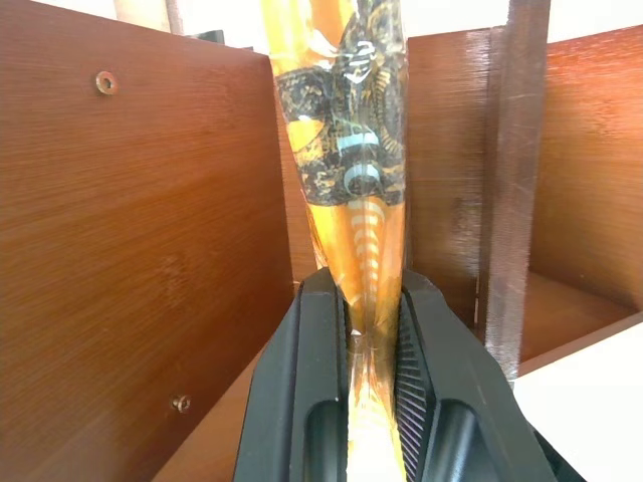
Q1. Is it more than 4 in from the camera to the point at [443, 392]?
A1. no

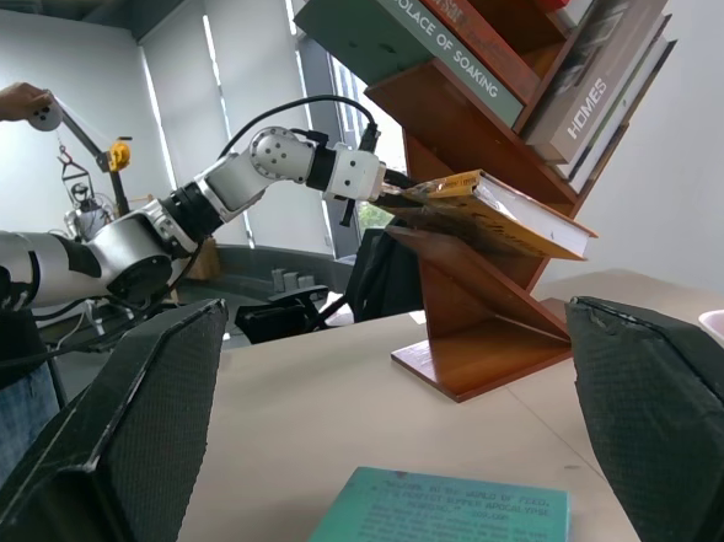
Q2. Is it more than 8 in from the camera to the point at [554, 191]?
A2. yes

